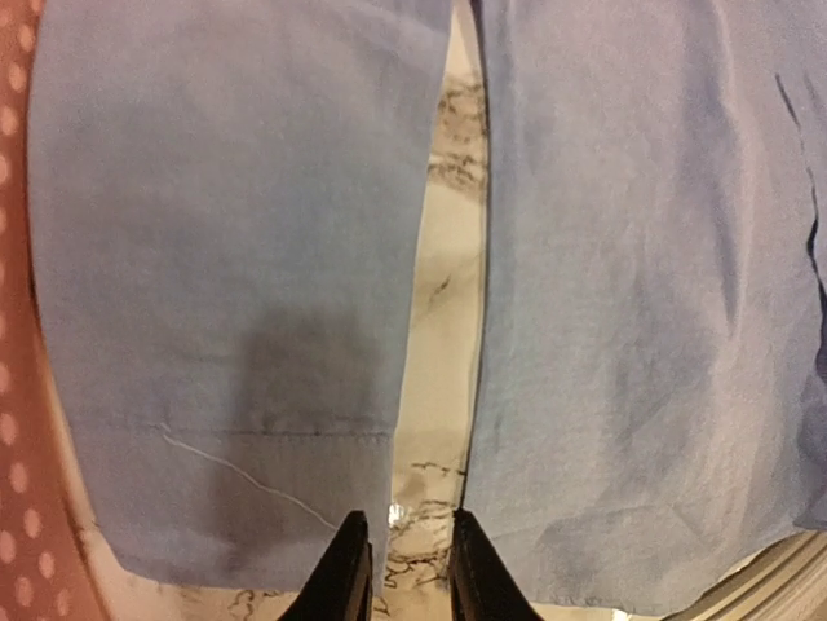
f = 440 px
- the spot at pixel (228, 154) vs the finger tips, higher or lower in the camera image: higher
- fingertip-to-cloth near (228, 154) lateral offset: 51 mm left
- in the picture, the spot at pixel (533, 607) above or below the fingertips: below
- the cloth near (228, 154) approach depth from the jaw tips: 55 mm
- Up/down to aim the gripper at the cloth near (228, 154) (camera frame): up
